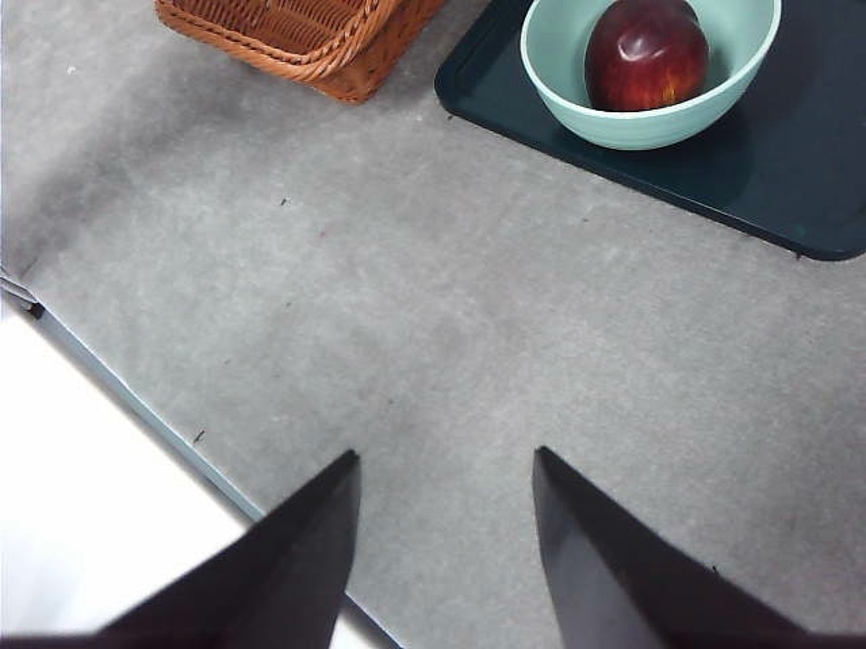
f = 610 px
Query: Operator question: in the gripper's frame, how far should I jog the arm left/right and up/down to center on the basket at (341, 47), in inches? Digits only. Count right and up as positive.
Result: [-2.3, +3.6]
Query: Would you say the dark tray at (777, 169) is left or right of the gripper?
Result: right
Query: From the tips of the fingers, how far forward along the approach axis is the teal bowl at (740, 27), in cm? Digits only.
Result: 23.6
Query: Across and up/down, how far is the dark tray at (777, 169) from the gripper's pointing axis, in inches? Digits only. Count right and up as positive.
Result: [+6.6, +1.3]
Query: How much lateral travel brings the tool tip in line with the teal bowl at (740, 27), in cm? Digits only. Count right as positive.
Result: +14.9
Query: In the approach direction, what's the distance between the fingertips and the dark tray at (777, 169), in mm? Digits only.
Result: 210
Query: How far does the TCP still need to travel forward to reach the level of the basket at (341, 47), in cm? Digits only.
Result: 28.1
